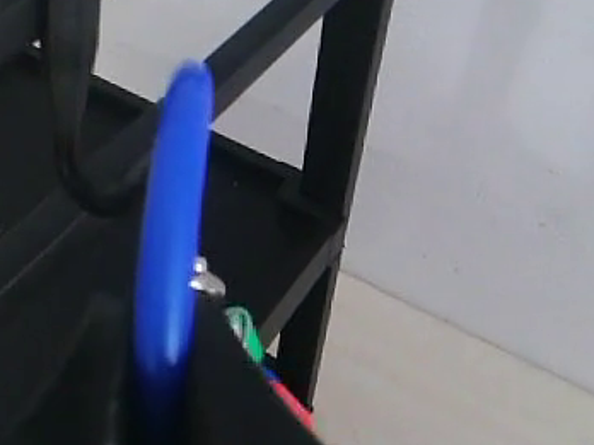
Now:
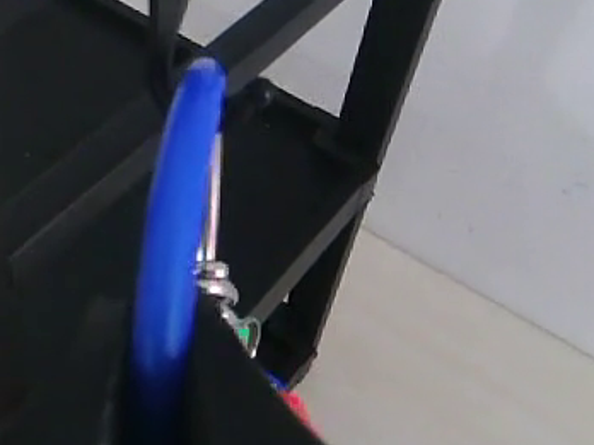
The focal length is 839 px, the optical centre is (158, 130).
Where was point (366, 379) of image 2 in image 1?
[364, 430]
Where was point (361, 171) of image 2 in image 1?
[327, 224]
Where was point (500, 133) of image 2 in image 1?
[472, 172]
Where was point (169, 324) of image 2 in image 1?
on the gripper
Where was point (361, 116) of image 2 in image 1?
[321, 170]
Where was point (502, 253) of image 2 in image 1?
[489, 291]
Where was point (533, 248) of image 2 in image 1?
[518, 283]
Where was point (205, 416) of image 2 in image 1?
on the gripper
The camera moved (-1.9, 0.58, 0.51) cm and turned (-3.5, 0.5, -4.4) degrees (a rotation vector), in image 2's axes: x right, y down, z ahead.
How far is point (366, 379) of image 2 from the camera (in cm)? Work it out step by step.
Match in image 1: (364, 430)
Lens distortion: small
With the camera's turn undone = (364, 430) rotated by (3.5, -0.5, 4.4) degrees = (331, 387)
Disparity in x = 331 - 366 = -35 px
Pixels from centre = 331 - 158 = 173 px
Depth = (focal length * move right - pixels from centre * move ahead) / disparity = (839 * (-1.9) - 173 * 0.51) / (-35) = (-1594.1 - 88.23) / (-35) = -1682.33 / (-35) = 48.1 cm
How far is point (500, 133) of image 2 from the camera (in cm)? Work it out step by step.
Match in image 1: (472, 172)
Lens distortion: small
With the camera's turn undone = (472, 172) rotated by (3.5, -0.5, 4.4) degrees = (461, 144)
Disparity in x = 461 - 500 = -39 px
Pixels from centre = 461 - 158 = 303 px
Depth = (focal length * move right - pixels from centre * move ahead) / disparity = (839 * (-1.9) - 303 * 0.51) / (-39) = (-1594.1 - 154.53) / (-39) = -1748.63 / (-39) = 44.8 cm
